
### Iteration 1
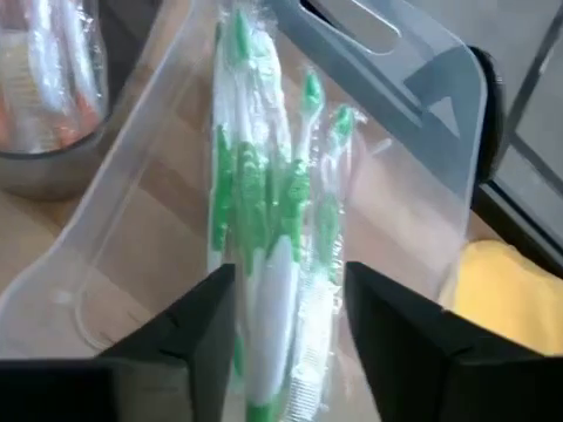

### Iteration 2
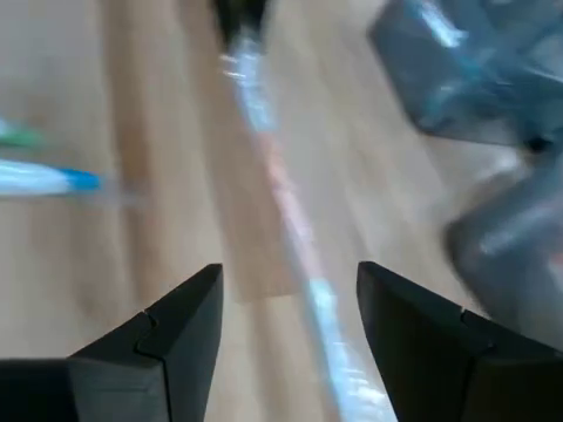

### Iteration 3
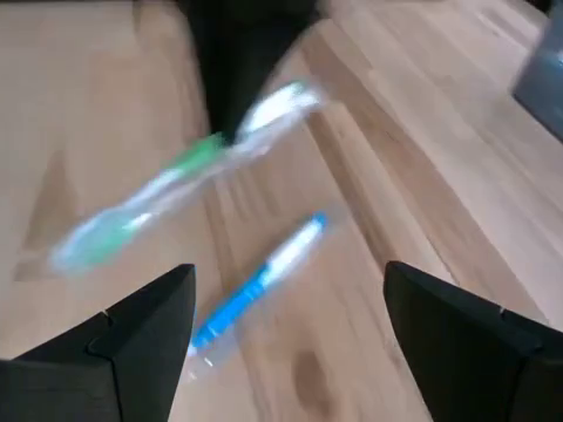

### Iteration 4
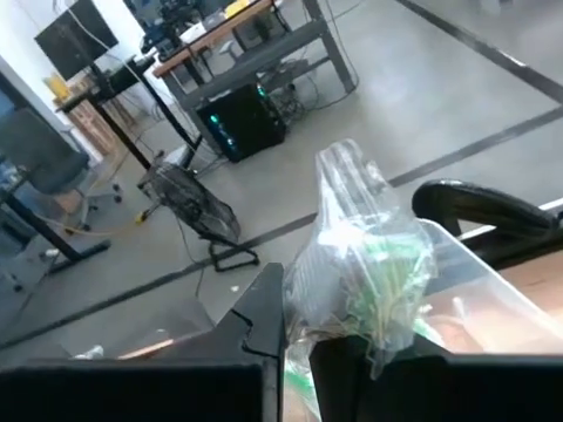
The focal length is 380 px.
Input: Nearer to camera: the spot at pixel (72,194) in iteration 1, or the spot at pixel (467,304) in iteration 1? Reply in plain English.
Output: The spot at pixel (72,194) in iteration 1, by the look of it.
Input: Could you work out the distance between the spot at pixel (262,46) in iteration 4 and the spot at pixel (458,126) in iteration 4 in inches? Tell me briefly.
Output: Looks like 70.2 in.
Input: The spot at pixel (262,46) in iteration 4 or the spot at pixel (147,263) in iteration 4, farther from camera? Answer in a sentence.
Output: The spot at pixel (262,46) in iteration 4 is more distant.
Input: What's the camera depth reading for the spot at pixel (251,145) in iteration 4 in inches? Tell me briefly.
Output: Depth: 117.3 in.
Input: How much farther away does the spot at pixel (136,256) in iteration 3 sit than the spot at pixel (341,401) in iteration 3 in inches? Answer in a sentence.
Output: It's 1.4 in deeper.
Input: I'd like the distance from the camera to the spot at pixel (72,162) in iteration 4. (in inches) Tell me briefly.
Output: Roughly 143.8 in.
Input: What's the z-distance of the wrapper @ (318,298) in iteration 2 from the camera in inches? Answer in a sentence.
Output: That's 7.5 in.
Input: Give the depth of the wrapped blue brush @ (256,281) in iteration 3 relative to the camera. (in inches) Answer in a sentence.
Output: It's roughly 8.9 in from the lens.
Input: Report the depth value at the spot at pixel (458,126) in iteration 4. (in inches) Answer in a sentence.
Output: The camera is 75.1 in from the spot at pixel (458,126) in iteration 4.
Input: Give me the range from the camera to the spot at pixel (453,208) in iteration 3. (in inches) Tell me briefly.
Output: About 11.4 in from the camera.
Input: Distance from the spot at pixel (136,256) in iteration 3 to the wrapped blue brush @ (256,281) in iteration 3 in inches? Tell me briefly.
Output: Around 3.0 in, point to point.
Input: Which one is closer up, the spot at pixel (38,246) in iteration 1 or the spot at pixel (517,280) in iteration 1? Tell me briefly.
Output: The spot at pixel (38,246) in iteration 1, it seems.
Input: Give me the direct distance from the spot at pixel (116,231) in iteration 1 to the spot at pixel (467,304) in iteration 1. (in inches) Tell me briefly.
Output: Best guess: 8.7 in.
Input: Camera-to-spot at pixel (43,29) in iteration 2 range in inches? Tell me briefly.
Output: Close to 7.0 in.
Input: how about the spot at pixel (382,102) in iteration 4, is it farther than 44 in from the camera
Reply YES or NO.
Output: YES
